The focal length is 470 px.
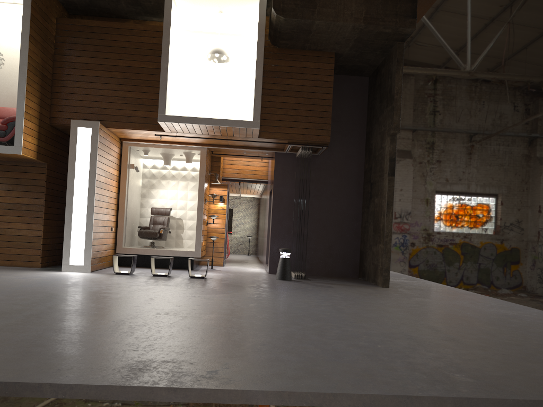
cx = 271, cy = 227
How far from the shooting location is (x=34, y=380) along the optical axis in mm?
2927

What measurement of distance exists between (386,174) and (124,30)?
6.40 metres

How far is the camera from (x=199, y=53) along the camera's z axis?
36.0 ft

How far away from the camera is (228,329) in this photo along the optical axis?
4743mm

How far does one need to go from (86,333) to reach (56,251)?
7.26 meters

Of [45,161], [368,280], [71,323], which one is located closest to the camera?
[71,323]

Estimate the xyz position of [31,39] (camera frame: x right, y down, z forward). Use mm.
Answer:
(-4569, -3565, 8924)

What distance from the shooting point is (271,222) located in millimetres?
11680

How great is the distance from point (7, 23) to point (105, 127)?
3.04 m

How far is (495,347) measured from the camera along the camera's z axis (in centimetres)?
460

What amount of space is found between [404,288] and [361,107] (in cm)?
477

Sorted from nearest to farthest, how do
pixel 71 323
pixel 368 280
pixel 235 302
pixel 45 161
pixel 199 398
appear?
pixel 199 398 < pixel 71 323 < pixel 235 302 < pixel 45 161 < pixel 368 280

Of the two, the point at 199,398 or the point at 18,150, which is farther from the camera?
the point at 18,150

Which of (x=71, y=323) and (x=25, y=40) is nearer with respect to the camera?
(x=71, y=323)

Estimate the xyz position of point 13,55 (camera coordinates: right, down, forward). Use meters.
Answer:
(-5.48, -3.65, 9.98)

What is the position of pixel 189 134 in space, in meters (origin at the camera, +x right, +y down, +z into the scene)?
(-1.80, -2.02, 10.31)

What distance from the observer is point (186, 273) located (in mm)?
10605

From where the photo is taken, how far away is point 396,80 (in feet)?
31.7

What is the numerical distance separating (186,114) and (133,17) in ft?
8.06

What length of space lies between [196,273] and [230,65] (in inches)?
193

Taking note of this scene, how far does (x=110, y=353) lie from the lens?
3641 millimetres

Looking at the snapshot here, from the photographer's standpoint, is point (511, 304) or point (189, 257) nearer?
point (511, 304)

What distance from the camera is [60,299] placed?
6068 millimetres
